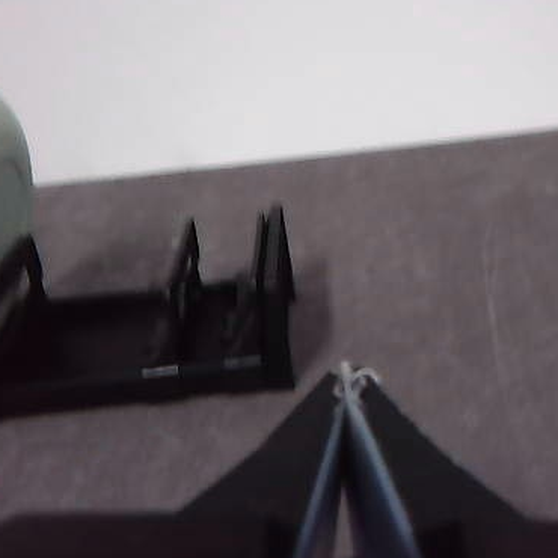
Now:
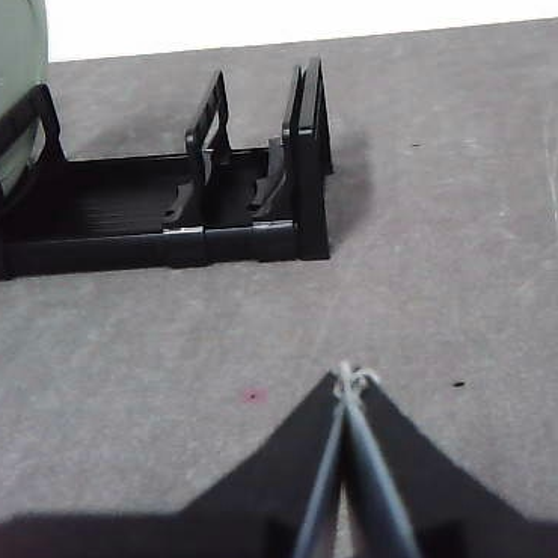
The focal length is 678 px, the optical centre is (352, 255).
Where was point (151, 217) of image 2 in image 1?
[130, 355]
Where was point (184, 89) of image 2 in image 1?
[155, 215]
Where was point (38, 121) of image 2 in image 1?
[23, 269]
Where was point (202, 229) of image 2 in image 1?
[178, 367]
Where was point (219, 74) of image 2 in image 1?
[191, 223]
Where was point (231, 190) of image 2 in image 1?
[203, 323]
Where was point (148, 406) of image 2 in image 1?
hidden
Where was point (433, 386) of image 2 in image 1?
hidden
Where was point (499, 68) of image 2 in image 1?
[443, 189]
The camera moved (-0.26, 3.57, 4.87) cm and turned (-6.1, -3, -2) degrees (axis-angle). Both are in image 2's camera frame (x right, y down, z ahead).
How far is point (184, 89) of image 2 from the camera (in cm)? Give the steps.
Match in image 1: (155, 215)
Lens distortion: small
With the camera's turn undone = (155, 215) rotated by (6.1, 3, 2) degrees = (194, 137)
Shift in y = 137 - 89 = 48 px
Pixels from centre = 137 - 255 = -118 px
Depth = (focal length * move down - pixels from centre * move ahead) / shift = (678 * 3.57 - (-118) * 4.87) / 48 = (2420.46 - (-574.66)) / 48 = 2995.12 / 48 = 62.4 cm
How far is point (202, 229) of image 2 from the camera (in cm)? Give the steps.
Match in image 1: (178, 367)
Lens distortion: small
With the camera's turn undone = (178, 367) rotated by (6.1, 3, 2) degrees = (215, 288)
Shift in y = 288 - 229 = 59 px
Pixels from centre = 288 - 255 = 33 px
Depth = (focal length * move down - pixels from centre * move ahead) / shift = (678 * 3.57 - 33 * 4.87) / 59 = (2420.46 - 160.71) / 59 = 2259.75 / 59 = 38.3 cm
